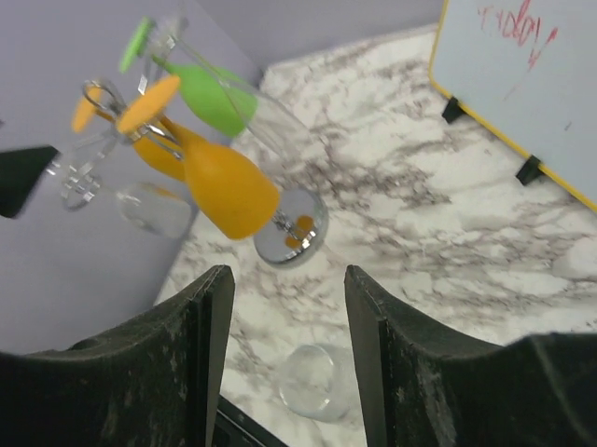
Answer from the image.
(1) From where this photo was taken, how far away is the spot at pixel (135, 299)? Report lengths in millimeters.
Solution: Close to 802 millimeters.
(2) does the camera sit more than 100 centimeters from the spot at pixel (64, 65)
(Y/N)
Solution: N
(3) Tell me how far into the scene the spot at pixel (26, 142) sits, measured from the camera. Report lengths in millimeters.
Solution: The camera is 623 millimeters from the spot at pixel (26, 142).
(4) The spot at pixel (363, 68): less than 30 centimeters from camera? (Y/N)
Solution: N
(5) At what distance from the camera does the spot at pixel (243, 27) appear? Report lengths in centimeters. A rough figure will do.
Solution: It's roughly 84 centimeters from the lens.
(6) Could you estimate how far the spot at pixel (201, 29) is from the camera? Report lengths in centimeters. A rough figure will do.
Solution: Depth: 84 centimeters.
